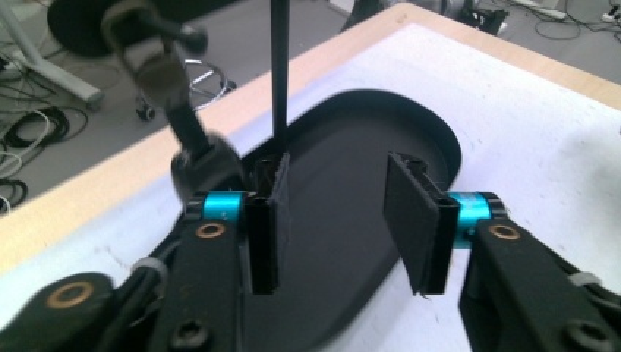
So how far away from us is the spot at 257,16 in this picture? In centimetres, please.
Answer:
175.6 cm.
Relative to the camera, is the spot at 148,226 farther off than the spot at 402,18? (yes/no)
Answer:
No.
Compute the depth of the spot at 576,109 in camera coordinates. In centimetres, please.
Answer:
40.9 cm.
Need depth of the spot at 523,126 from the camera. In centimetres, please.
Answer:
37.9 cm.
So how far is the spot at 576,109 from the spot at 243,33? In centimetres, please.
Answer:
154.7 cm.
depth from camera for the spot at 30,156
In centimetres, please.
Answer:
105.1 cm.
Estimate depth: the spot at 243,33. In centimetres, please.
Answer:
163.2 cm.
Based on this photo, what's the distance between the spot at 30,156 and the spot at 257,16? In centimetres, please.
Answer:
125.3 cm.
